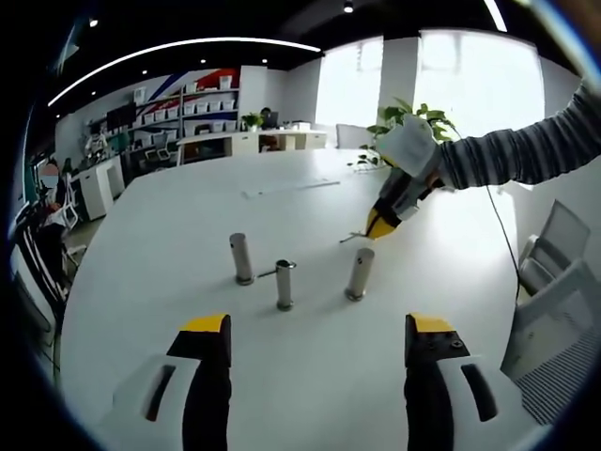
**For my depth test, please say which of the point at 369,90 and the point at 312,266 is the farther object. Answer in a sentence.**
Looking at the point at 369,90 and the point at 312,266, the one further back is the point at 369,90.

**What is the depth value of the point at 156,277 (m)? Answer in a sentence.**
The point at 156,277 has a depth from the camera of 0.22m.

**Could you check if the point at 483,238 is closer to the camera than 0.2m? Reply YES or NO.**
NO

